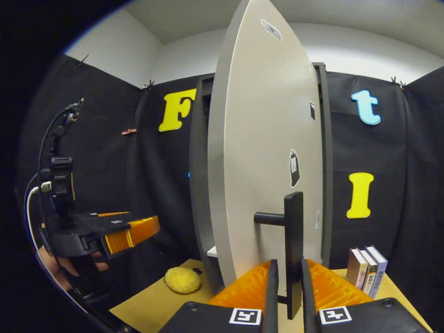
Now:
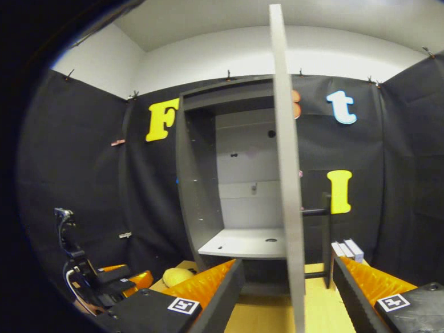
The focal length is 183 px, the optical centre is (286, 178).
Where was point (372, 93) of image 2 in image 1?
[397, 94]
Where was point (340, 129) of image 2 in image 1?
[364, 130]
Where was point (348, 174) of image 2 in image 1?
[370, 177]
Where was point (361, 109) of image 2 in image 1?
[385, 110]
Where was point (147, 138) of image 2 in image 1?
[160, 128]
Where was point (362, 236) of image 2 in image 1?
[380, 243]
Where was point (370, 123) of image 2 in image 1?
[394, 125]
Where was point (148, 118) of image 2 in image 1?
[162, 108]
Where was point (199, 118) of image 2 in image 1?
hidden
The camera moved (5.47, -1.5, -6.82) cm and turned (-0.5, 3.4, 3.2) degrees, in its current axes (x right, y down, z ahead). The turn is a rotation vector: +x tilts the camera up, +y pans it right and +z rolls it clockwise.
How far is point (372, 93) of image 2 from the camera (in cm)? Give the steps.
In image 1: (397, 94)
Lens distortion: too large to triangulate
Depth by eye ≈ 119.5 cm
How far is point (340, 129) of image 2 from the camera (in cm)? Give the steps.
In image 1: (364, 130)
Lens distortion: too large to triangulate
Depth by eye ≈ 120.1 cm
